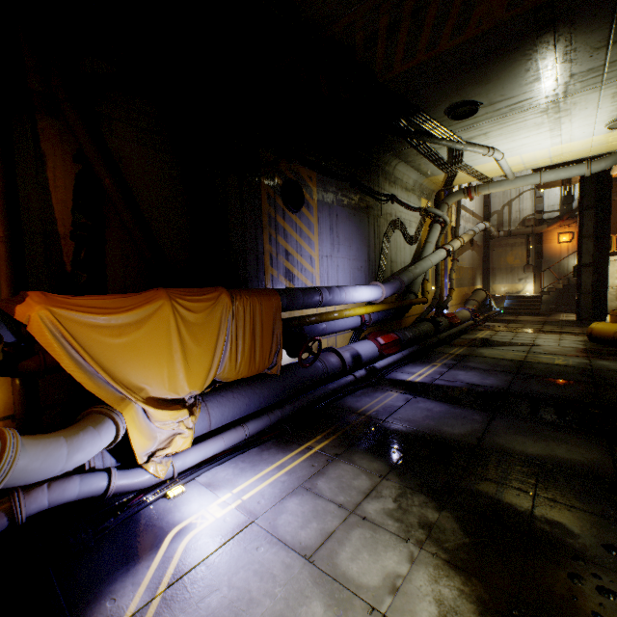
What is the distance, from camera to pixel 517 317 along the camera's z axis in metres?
19.2

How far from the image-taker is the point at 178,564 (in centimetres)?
279

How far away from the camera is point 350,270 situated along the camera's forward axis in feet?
33.2

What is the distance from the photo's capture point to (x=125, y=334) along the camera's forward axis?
3.78 meters

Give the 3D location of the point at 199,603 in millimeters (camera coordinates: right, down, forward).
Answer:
(-863, 2331, 2434)

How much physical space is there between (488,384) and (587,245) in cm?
1491

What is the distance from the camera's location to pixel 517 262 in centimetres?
2395

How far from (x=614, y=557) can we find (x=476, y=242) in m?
24.3

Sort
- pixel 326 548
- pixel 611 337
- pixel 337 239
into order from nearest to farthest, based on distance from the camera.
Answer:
pixel 326 548 < pixel 337 239 < pixel 611 337

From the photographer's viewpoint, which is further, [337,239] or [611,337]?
[611,337]

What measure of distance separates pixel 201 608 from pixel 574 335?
15882 millimetres

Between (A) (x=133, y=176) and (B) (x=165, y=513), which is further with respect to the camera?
(A) (x=133, y=176)

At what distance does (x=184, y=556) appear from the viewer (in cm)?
287

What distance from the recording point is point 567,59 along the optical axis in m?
6.69

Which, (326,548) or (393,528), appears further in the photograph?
(393,528)

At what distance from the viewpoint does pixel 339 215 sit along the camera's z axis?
958cm

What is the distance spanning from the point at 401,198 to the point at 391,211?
3.89 feet

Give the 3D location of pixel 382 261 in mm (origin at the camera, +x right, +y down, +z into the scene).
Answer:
(2787, -1767, 11656)

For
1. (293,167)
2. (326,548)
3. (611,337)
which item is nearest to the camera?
(326,548)

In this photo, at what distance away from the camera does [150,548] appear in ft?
9.78

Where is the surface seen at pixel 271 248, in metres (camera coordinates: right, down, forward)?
(-0.89, -1.45, 7.42)

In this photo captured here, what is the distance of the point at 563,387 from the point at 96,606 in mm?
8654

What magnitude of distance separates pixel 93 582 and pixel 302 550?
181 centimetres
